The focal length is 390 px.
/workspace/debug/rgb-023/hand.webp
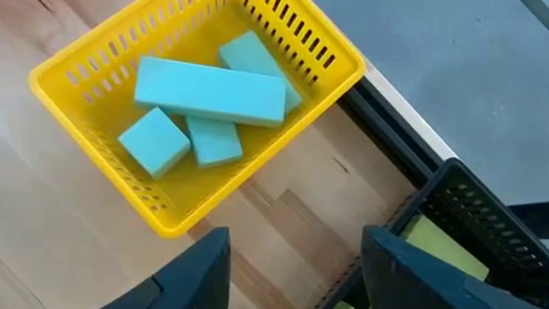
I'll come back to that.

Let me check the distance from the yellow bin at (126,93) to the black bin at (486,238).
Best guess: 256 mm.
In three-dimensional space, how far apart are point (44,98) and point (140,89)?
Straight line: 53 mm.
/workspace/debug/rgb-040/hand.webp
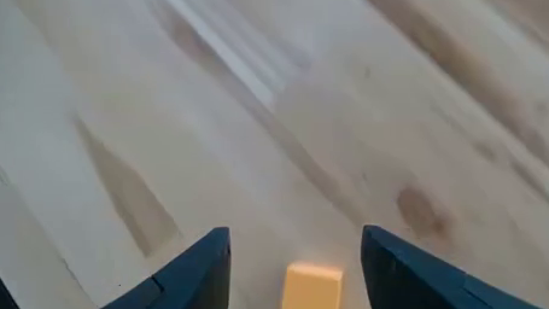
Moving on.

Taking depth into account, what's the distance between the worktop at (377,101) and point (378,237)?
Somewhere around 152 mm.
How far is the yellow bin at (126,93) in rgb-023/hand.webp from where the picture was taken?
That's 254 mm.
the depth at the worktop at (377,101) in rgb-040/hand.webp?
About 237 mm.
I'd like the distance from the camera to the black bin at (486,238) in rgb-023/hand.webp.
Roughly 261 mm.
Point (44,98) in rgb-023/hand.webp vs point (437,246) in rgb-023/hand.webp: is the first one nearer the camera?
yes
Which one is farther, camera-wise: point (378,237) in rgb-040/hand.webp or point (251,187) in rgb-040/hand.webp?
Point (251,187) in rgb-040/hand.webp, by depth.
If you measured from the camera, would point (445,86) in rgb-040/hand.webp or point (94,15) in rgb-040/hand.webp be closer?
Point (445,86) in rgb-040/hand.webp, I think.
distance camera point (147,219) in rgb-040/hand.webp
About 260 mm.
